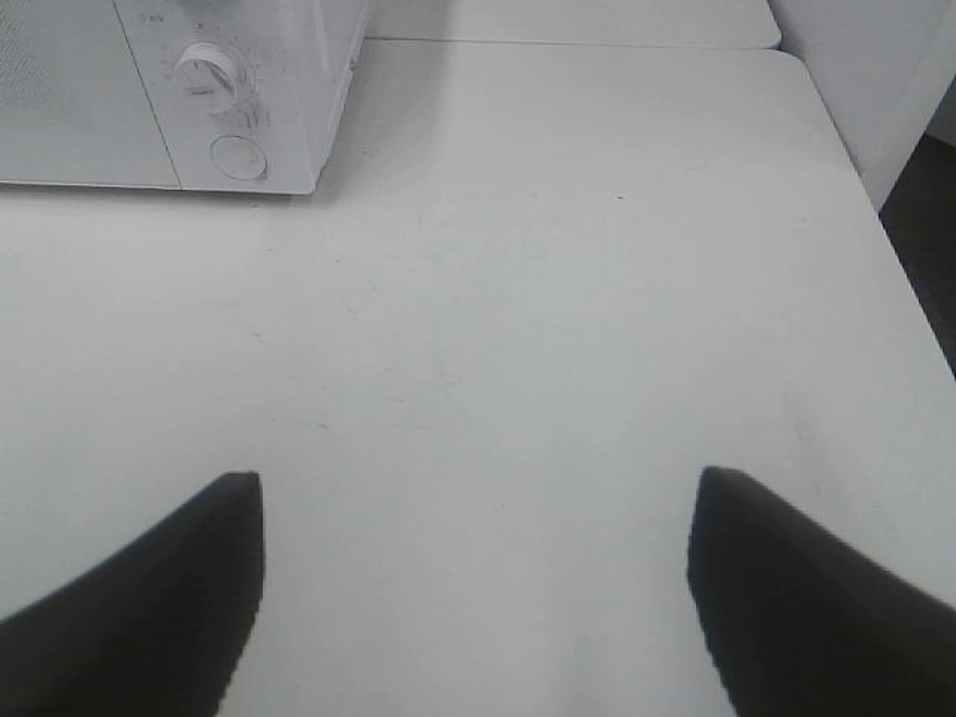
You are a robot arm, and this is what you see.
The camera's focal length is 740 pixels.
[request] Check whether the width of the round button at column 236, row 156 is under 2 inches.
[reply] yes
